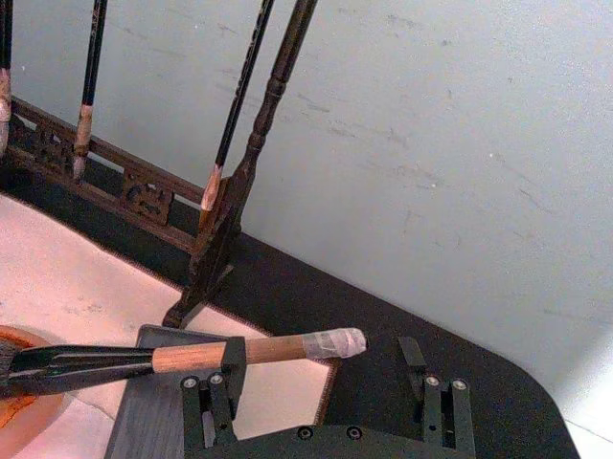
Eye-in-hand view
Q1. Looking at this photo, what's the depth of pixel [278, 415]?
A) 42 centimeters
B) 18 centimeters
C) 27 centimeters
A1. C

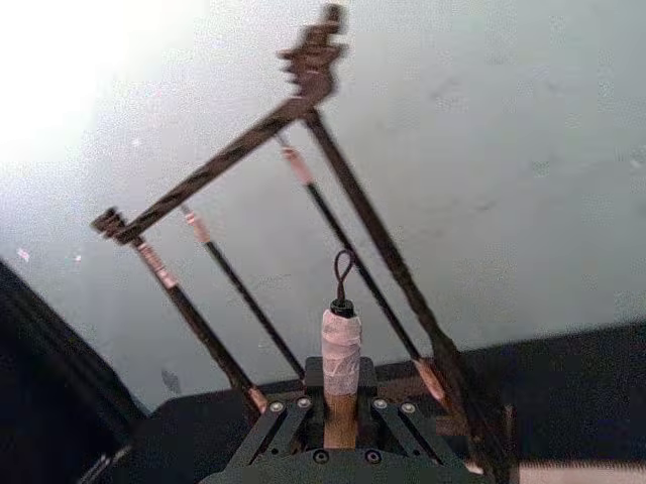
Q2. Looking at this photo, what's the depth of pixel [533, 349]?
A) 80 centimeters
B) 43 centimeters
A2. B

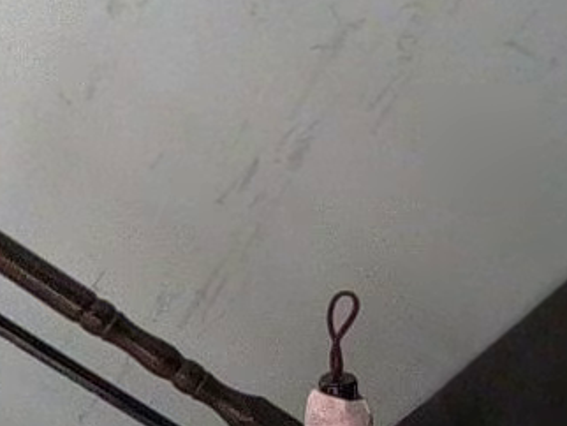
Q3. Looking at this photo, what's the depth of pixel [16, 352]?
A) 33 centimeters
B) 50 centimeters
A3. B

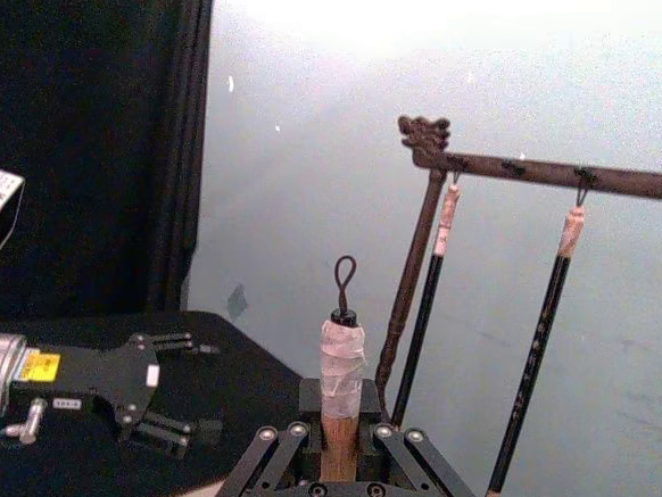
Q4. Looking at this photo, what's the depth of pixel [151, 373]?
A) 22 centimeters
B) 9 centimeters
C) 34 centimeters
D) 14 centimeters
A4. C

